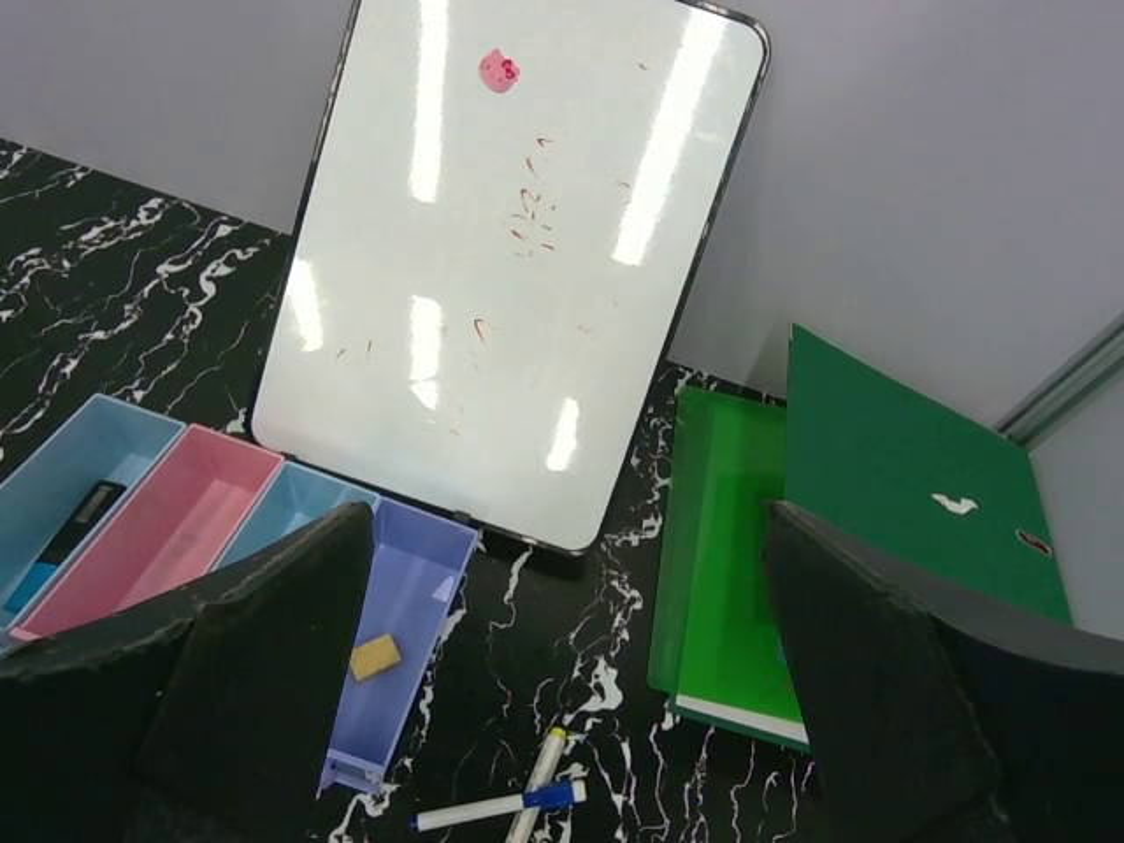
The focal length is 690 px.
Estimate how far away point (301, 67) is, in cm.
59.0
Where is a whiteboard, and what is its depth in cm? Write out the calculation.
Location: (504, 223)
Edges: (315, 167), (682, 294)
Size in the image = √((682 - 315)² + (294 - 167)²) = 388 px
Real size ≈ 29.1 cm
Distance from the camera = focal length × real size / size in the image = 690 × 29.1 / 388 = 51.8 cm
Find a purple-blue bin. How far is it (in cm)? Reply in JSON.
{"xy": [424, 548], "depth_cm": 52.4}
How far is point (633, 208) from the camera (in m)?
0.506
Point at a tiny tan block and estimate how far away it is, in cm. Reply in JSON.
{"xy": [373, 657], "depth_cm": 47.3}
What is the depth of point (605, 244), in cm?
51.1
